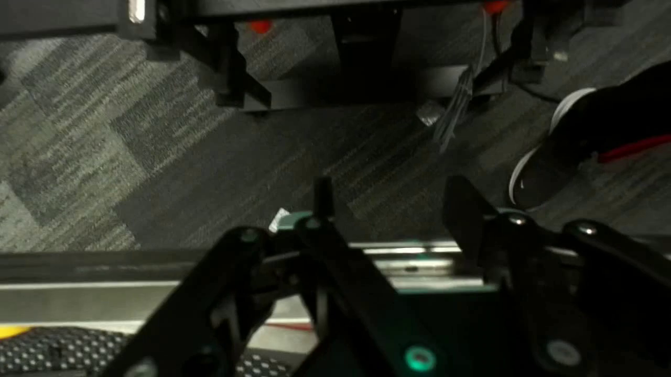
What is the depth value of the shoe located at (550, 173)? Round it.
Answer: 93 centimeters from the camera.
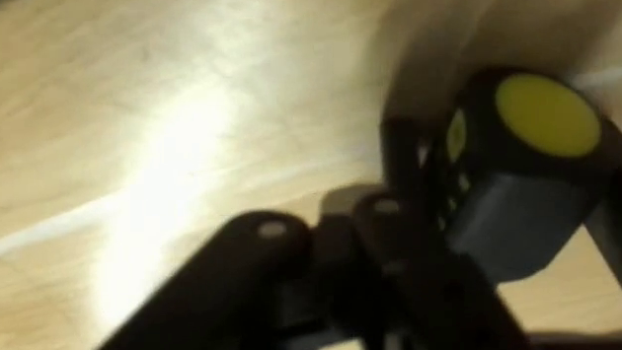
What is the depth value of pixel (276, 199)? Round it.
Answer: 19 centimeters from the camera.
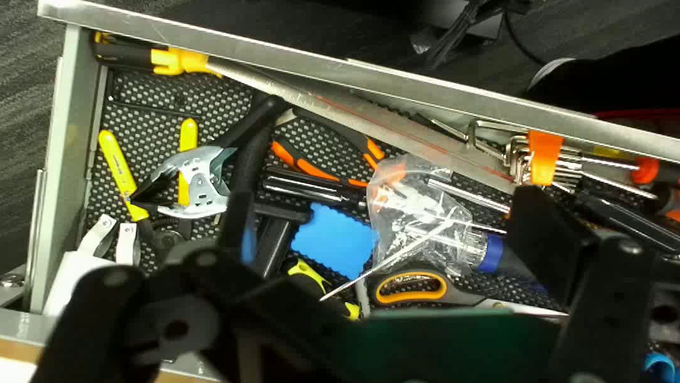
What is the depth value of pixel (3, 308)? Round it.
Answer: 39 centimeters from the camera.
